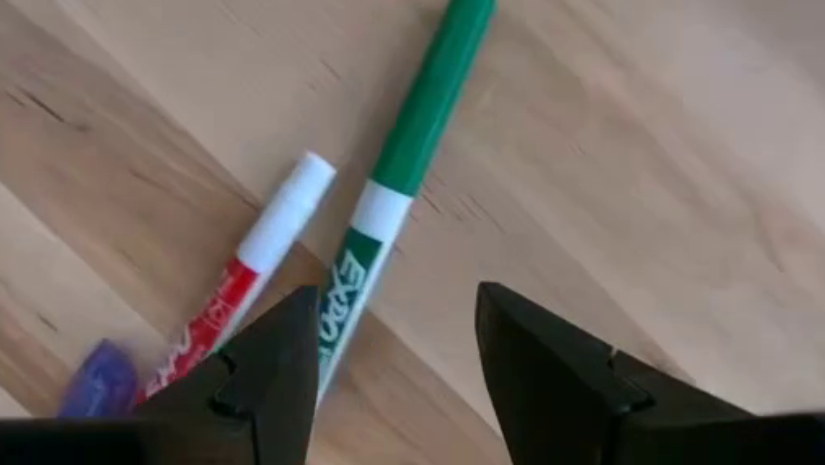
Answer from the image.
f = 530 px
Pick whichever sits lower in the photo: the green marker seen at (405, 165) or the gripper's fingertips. The gripper's fingertips.
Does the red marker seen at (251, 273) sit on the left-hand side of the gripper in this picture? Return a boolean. true
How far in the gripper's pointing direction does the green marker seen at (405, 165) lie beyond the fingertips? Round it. 2 centimetres.
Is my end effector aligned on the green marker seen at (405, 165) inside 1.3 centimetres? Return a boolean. false
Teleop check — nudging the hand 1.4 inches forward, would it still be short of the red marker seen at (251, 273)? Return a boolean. false
